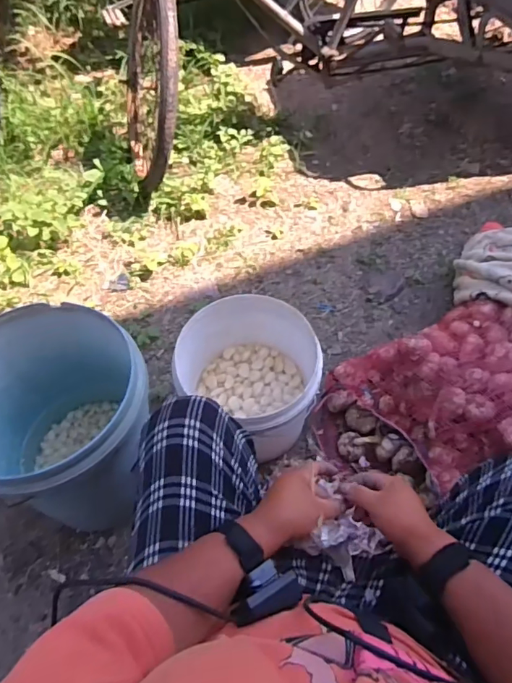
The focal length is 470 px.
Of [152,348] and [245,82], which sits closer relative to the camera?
[152,348]

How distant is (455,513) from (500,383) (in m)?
0.388

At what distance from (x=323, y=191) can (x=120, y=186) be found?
2.104 feet

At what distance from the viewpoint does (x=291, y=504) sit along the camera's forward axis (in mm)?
515

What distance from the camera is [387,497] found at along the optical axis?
0.522m

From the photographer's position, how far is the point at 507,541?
489 mm

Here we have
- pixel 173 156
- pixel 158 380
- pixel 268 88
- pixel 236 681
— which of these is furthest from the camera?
pixel 268 88

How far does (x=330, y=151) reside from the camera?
1.577 meters

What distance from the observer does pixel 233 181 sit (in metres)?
1.468

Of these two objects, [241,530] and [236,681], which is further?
[241,530]

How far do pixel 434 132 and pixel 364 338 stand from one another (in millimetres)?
891

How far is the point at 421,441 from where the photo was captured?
2.954ft

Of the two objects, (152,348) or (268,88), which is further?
(268,88)

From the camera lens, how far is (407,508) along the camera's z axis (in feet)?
1.667

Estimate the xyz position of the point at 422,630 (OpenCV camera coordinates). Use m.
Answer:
(0.155, 0.270, 0.437)

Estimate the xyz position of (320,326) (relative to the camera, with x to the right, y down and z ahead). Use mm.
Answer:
(157, -36, 1153)

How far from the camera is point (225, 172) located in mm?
1481

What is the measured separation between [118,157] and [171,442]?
1.251 m

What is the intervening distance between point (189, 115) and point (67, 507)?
4.217ft

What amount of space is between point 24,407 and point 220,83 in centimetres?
134.7

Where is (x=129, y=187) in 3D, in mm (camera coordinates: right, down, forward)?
(-376, -460, 1401)

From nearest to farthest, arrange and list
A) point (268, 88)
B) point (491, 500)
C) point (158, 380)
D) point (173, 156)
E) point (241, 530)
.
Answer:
point (241, 530) → point (491, 500) → point (158, 380) → point (173, 156) → point (268, 88)

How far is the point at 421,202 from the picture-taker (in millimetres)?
1371
